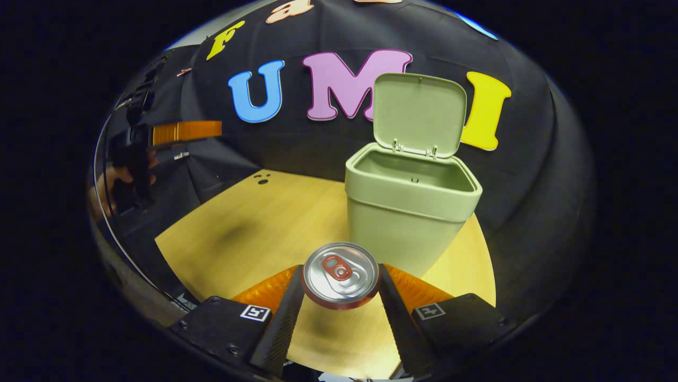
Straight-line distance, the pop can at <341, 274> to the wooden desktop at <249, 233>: 445 millimeters.
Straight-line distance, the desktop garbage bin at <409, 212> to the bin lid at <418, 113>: 240 millimeters.
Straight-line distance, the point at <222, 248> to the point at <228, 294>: 175 millimeters.
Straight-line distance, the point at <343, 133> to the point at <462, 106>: 405 millimeters.
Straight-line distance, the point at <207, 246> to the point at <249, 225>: 170 millimeters.
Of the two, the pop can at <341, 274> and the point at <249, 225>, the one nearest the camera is the pop can at <341, 274>.
